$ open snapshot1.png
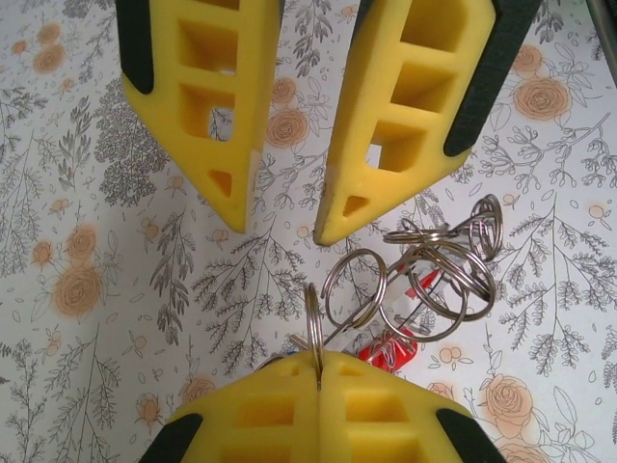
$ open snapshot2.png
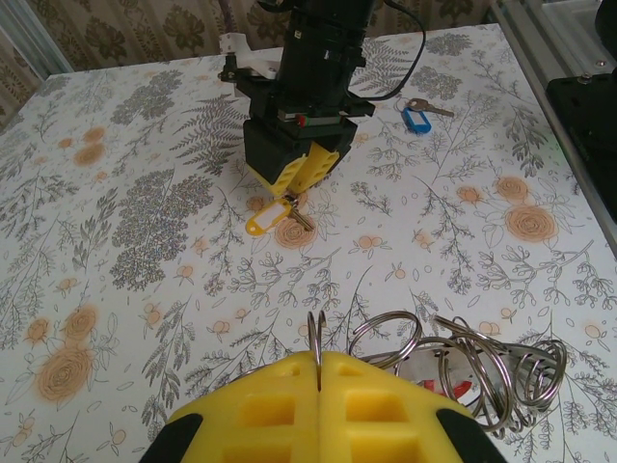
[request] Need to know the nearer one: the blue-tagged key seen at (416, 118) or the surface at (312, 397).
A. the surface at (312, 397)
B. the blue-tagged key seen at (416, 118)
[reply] A.
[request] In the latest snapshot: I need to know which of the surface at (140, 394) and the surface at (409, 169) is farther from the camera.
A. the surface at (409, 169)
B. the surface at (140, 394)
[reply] A.
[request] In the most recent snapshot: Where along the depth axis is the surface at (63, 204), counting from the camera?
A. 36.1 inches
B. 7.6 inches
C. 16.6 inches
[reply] C.
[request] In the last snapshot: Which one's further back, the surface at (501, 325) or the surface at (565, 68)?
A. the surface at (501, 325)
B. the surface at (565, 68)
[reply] B.
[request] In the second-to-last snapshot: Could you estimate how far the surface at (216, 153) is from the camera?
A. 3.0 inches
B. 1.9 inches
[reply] A.
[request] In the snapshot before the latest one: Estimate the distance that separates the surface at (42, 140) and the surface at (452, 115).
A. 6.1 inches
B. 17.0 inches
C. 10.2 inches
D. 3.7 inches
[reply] B.
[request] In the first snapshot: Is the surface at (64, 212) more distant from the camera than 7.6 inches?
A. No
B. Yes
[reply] B.
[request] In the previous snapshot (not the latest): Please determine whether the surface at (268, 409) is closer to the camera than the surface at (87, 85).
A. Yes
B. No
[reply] A.
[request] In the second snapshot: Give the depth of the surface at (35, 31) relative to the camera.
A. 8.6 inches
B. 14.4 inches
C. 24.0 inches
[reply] C.
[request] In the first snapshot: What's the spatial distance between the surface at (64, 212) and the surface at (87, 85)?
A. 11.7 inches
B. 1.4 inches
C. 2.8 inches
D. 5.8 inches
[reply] D.
